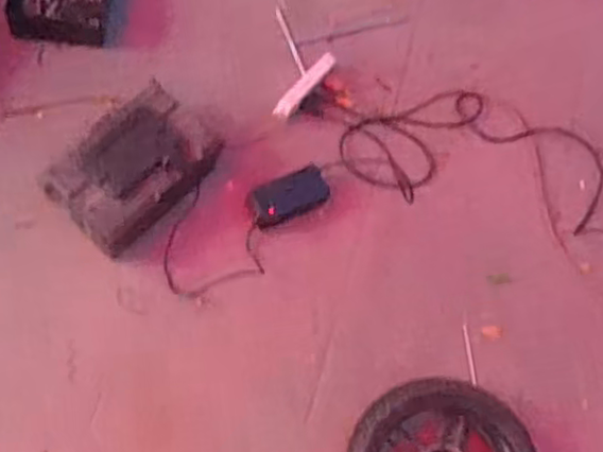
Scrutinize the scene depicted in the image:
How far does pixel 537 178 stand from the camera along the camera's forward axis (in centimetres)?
173.1

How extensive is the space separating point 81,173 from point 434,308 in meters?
0.783

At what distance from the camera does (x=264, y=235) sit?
58.68 inches

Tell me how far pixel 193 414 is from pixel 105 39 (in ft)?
2.884

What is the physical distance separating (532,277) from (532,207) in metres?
0.164

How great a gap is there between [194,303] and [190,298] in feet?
0.048

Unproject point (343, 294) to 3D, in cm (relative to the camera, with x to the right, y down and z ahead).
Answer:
(8.0, 14.4, 148.8)

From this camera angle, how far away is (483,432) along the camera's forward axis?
1389mm

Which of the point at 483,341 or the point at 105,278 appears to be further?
the point at 483,341

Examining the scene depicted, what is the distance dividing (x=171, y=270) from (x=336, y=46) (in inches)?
26.60

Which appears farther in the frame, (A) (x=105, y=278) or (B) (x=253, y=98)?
(B) (x=253, y=98)

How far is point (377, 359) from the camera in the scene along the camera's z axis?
4.772 feet

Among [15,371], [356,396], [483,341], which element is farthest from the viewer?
[483,341]

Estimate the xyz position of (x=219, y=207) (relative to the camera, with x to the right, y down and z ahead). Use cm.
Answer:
(-17.5, -3.7, 147.6)

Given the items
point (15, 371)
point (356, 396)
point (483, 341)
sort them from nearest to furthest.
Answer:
point (15, 371), point (356, 396), point (483, 341)

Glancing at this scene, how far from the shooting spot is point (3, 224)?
1420 mm

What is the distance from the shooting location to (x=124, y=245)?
1383mm

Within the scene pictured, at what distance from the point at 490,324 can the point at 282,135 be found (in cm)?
59.7

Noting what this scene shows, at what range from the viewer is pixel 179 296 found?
4.583ft

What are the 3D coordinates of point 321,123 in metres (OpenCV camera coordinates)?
(0.033, -0.222, 1.651)

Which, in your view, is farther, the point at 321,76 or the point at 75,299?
the point at 321,76

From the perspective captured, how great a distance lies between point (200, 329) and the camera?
1.375m

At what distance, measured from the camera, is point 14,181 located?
1450 mm
